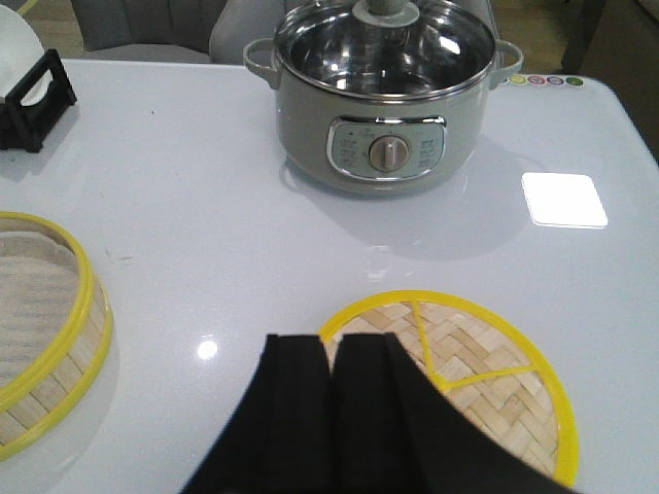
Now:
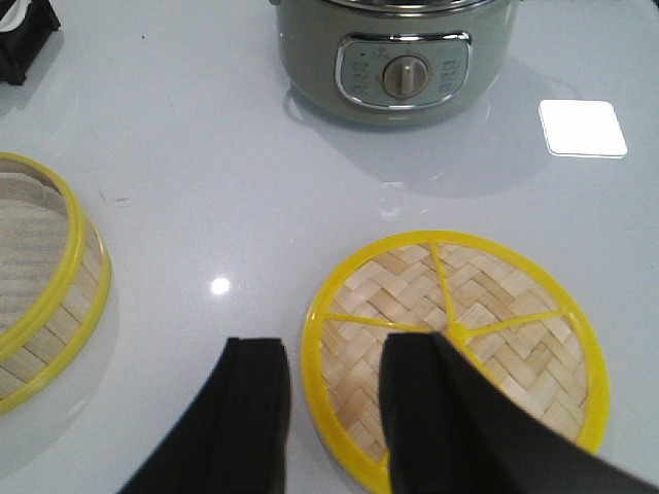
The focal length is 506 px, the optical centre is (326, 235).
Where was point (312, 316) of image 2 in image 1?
hidden
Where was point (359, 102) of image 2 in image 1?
[348, 174]
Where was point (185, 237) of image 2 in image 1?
[184, 293]
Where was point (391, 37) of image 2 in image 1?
[376, 120]
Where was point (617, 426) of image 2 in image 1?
[587, 477]
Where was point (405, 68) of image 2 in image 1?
[388, 146]
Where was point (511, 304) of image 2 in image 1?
[486, 358]
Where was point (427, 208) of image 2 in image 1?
[410, 270]
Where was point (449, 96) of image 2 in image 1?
[428, 170]
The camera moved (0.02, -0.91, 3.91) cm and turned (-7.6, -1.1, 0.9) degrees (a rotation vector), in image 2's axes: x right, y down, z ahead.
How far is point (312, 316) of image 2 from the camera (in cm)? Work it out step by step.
Same point in image 1: hidden, so can't triangulate
Depth ≈ 39.8 cm
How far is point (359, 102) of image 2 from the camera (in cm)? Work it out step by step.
Same point in image 1: (348, 174)
Lens distortion: small
Corrected for the turn = (348, 174) rotated by (7.6, 1.1, -0.9) degrees = (357, 104)
Parallax in x = 357 - 359 = -2 px, too small to triangulate
Depth ≈ 49.0 cm
